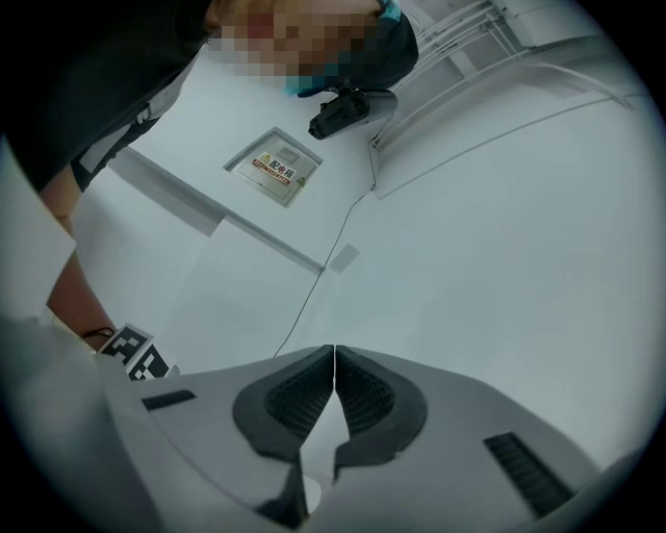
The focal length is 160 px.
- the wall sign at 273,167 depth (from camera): 0.93 m
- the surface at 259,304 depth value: 0.82 m
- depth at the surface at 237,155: 0.78 m
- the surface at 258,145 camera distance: 0.89 m
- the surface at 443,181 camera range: 0.65 m
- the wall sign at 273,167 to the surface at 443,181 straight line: 1.05 m
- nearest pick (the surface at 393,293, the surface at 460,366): The surface at 460,366
